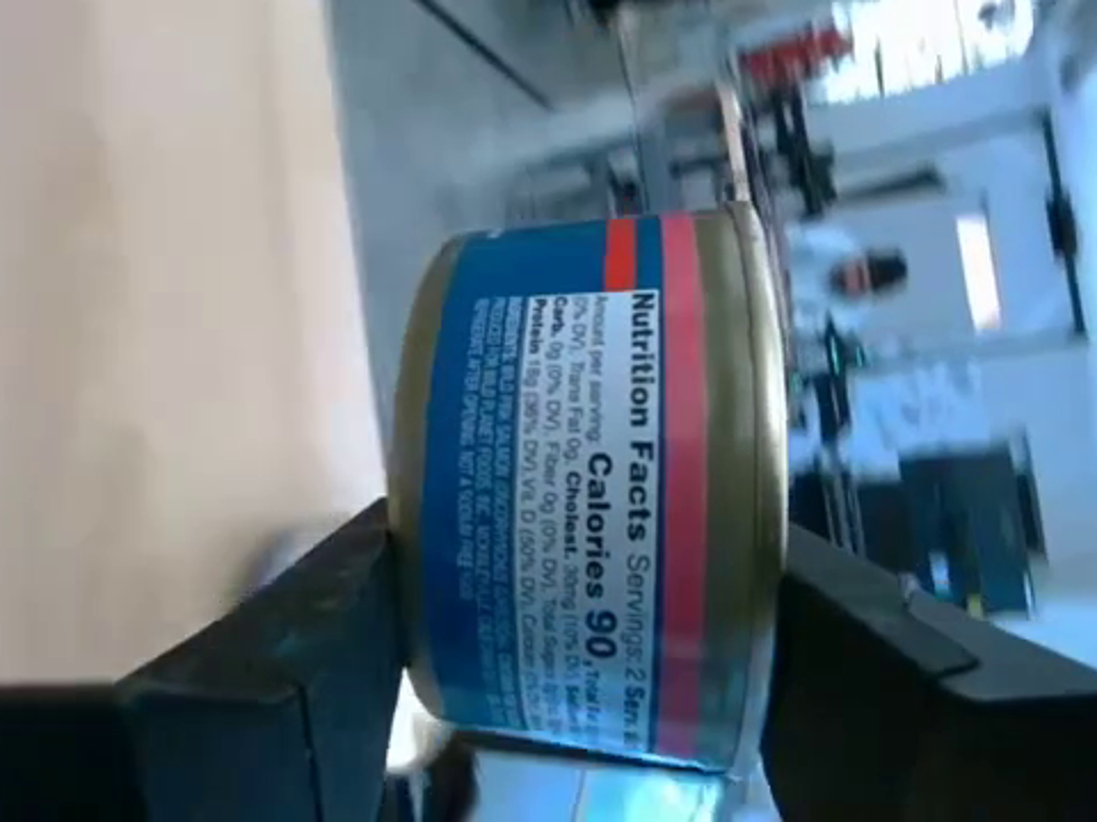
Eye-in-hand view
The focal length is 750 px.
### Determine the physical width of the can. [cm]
4

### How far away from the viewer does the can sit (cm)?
8

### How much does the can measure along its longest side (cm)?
7

